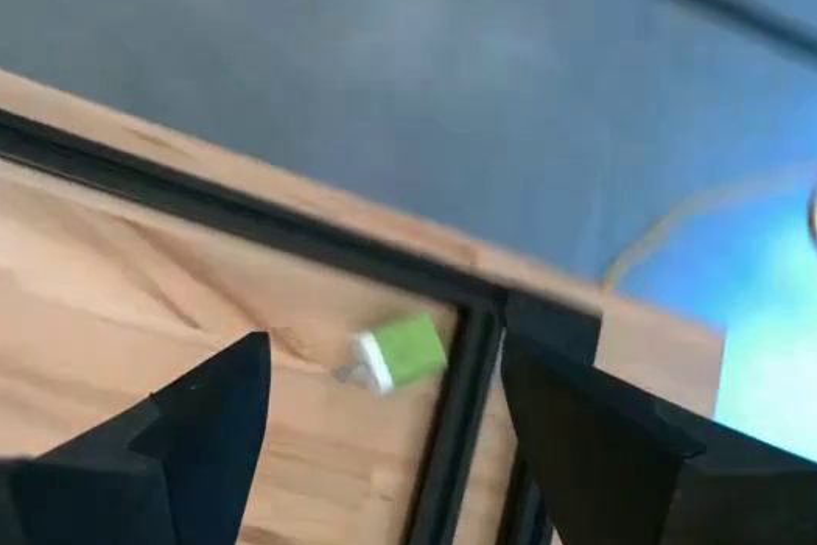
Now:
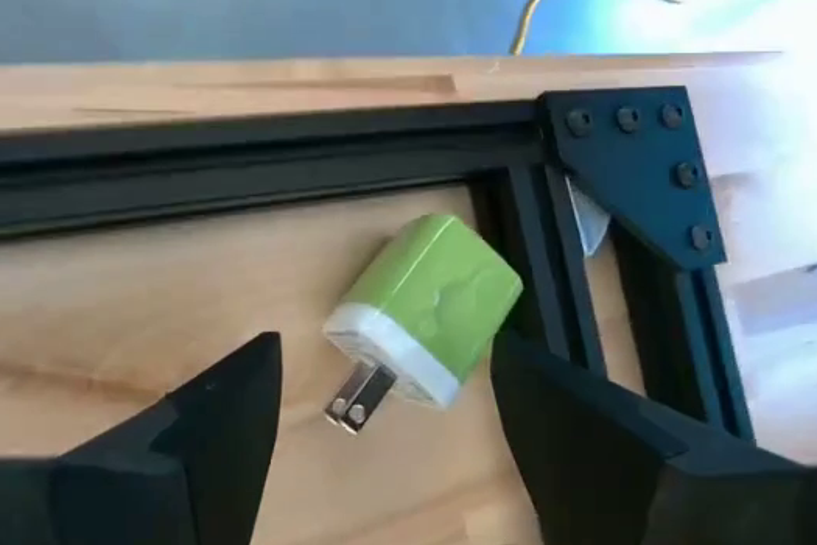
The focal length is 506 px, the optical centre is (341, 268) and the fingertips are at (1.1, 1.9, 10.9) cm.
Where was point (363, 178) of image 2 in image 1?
[403, 279]
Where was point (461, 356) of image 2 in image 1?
[400, 370]
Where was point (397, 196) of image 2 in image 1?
[419, 296]
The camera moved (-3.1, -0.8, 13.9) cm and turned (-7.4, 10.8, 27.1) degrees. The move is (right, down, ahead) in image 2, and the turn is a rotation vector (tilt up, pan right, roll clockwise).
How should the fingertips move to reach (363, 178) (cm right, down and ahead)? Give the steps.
In image 1: (403, 279)
Lens distortion: small
With the camera's turn undone = (403, 279) rotated by (7.4, -10.8, -27.1) degrees = (294, 208)
Disparity in x = 294 - 363 = -69 px
Pixels from centre = 294 - 341 = -47 px
Depth = (focal length * move right - pixels from centre * move ahead) / disparity = (506 * (-3.1) - (-47) * 13.9) / (-69) = (-1568.6 - (-653.3)) / (-69) = -915.3 / (-69) = 13.3 cm
Right of the camera = (x - centre x) * depth / focal length = (363 - 341) * 13.3 / 506 = 0.6 cm
Down from the camera = (y - centre y) * depth / focal length = (178 - 268) * 13.3 / 506 = -2.4 cm
Offset = (right, down, depth) - fingertips = (0.6, -2.4, 13.3) - (1.1, 1.9, 10.9) = (-0.5, -4.3, 2.4) cm
If I closed now, would that point be between the fingertips? no
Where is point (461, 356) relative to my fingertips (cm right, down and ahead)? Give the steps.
In image 1: (400, 370)
Lens distortion: small
With the camera's turn undone = (400, 370) rotated by (7.4, -10.8, -27.1) degrees = (331, 290)
Disparity in x = 331 - 461 = -130 px
Pixels from centre = 331 - 341 = -10 px
Depth = (focal length * move right - pixels from centre * move ahead) / disparity = (506 * (-3.1) - (-10) * 13.9) / (-130) = (-1568.6 - (-139)) / (-130) = -1429.6 / (-130) = 11.0 cm
Right of the camera = (x - centre x) * depth / focal length = (461 - 341) * 11.0 / 506 = 2.6 cm
Down from the camera = (y - centre y) * depth / focal length = (356 - 268) * 11.0 / 506 = 1.9 cm
Offset = (right, down, depth) - fingertips = (2.6, 1.9, 11.0) - (1.1, 1.9, 10.9) = (1.5, 0.0, 0.1) cm
If I closed now, would that point be between the fingertips? yes
